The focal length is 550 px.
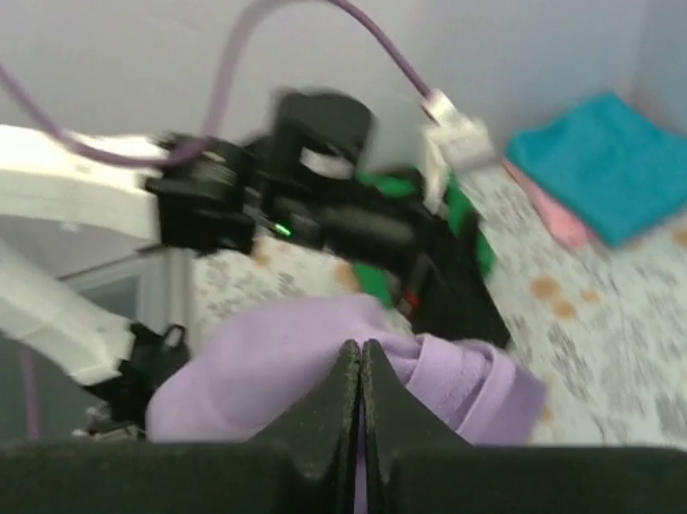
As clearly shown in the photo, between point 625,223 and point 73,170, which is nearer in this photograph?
point 73,170

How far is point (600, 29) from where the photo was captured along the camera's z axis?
0.772 metres

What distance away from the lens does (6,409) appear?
0.740 m

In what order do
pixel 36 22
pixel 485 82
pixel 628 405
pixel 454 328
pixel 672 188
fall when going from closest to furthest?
pixel 454 328, pixel 628 405, pixel 36 22, pixel 672 188, pixel 485 82

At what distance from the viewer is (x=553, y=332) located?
25.16 inches

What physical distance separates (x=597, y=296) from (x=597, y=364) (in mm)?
98

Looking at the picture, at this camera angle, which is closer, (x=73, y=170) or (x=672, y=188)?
(x=73, y=170)

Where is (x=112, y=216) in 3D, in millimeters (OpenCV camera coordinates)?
(-163, -29, 393)

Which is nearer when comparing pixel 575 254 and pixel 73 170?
pixel 73 170

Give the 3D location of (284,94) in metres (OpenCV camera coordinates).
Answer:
(-0.038, -0.105, 0.359)

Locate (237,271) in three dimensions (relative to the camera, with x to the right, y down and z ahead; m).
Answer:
(-0.159, 0.022, 0.822)

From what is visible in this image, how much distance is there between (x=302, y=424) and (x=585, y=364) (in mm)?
597

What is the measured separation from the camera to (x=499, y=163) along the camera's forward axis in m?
0.858

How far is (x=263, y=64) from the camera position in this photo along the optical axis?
70.8cm

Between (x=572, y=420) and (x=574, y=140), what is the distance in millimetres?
428

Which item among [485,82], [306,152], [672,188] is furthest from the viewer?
[485,82]

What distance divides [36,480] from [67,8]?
0.710m

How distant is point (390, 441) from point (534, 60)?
2.681ft

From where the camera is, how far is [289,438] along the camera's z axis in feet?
0.266

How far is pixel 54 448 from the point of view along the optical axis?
35 millimetres

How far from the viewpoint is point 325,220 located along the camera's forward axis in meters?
0.402

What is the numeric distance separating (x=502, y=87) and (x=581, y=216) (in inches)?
9.21

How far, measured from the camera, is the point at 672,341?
59.8 cm
